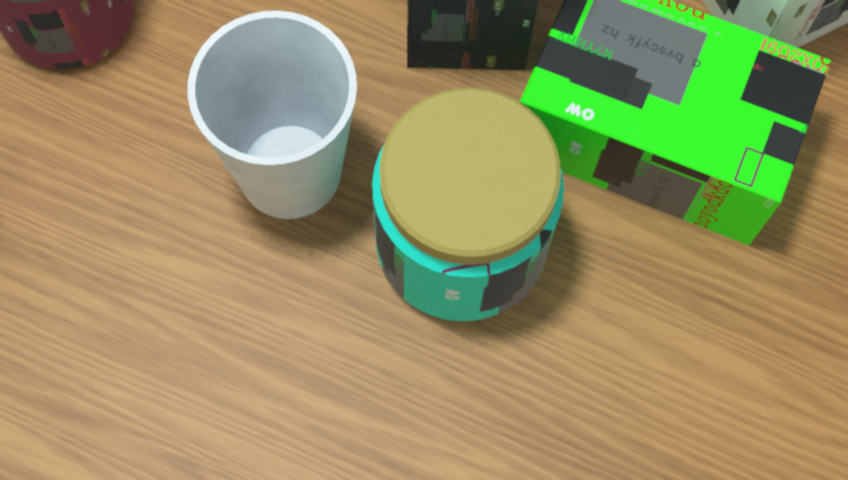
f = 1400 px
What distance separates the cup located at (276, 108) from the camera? Around 676 millimetres.
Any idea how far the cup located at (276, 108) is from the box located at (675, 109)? Around 190 millimetres.
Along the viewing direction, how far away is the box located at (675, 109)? Around 636 millimetres.
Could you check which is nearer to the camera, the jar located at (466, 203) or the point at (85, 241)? The jar located at (466, 203).
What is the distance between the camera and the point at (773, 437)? Around 650 millimetres.
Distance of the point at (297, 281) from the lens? Around 672 millimetres.
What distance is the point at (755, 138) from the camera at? Around 632 millimetres.
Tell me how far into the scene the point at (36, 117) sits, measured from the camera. Around 697 millimetres.
